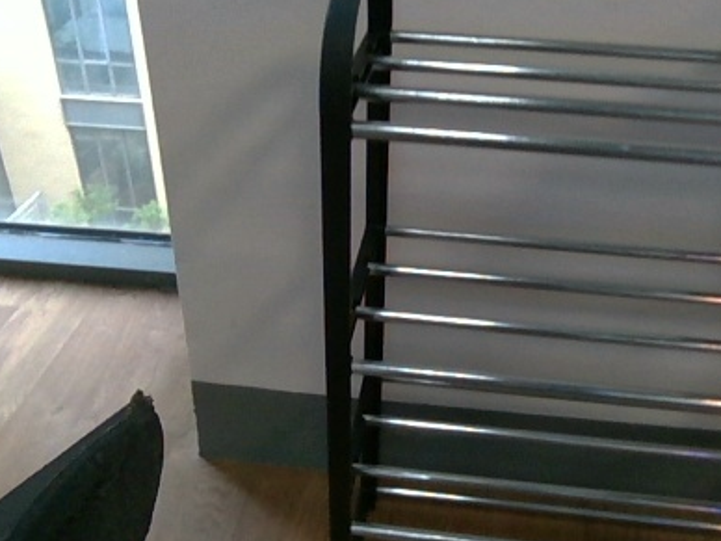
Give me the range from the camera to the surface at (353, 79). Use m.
0.377m
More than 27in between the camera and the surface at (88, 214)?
Yes
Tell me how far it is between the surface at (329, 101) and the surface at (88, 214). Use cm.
95.0cm
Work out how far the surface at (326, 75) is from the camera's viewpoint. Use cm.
36.0cm
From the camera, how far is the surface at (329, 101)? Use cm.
36.6cm
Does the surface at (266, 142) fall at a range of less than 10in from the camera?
No
